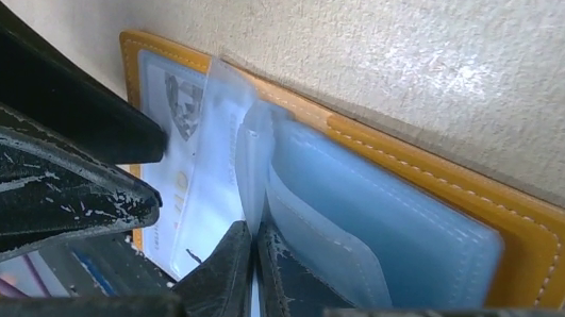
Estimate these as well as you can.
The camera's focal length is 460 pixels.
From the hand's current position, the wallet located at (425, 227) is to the right.
